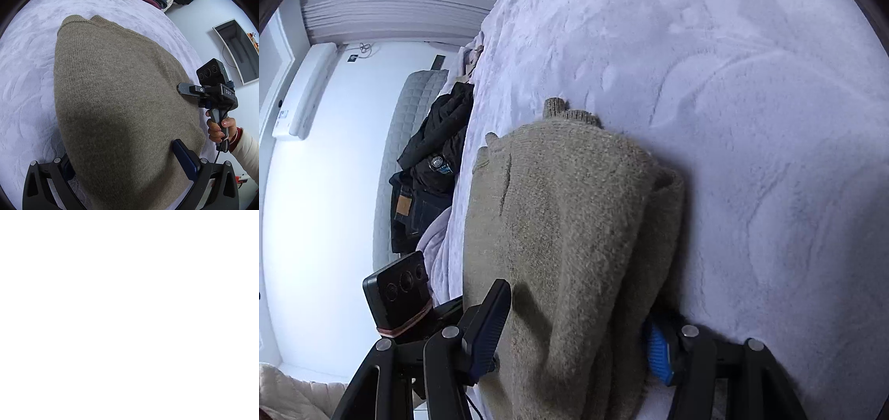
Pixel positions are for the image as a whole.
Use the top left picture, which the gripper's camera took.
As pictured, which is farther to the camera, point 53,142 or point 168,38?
point 168,38

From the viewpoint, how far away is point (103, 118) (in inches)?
3.11

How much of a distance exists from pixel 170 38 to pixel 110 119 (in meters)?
0.36

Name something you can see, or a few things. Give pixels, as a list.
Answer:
- wall screen (236,50)

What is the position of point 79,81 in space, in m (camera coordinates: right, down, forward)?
(-0.044, -0.025, 0.075)

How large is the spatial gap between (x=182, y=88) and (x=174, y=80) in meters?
0.02

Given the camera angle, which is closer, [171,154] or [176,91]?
[171,154]

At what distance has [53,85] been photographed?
8.4cm

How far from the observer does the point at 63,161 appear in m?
0.06

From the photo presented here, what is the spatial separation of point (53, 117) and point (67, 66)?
2.05 inches

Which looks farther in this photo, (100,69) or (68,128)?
(100,69)

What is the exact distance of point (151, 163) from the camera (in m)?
0.09

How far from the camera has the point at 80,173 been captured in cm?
6.1

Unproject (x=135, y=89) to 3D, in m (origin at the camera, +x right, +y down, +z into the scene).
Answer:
(0.006, -0.021, 0.103)

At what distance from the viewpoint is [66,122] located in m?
0.07

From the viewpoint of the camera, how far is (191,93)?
0.492ft

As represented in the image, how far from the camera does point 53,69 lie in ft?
0.28

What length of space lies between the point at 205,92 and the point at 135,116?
0.459ft
